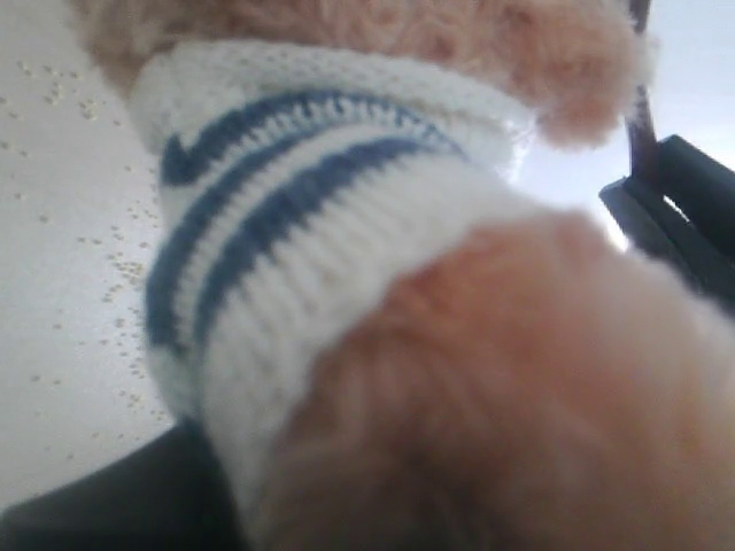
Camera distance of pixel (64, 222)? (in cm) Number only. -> 17.6
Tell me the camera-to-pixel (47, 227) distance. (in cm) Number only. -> 17.1
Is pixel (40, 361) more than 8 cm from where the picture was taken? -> yes
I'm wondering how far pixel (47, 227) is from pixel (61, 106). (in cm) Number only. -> 3.7
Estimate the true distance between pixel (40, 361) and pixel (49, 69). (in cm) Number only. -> 8.7
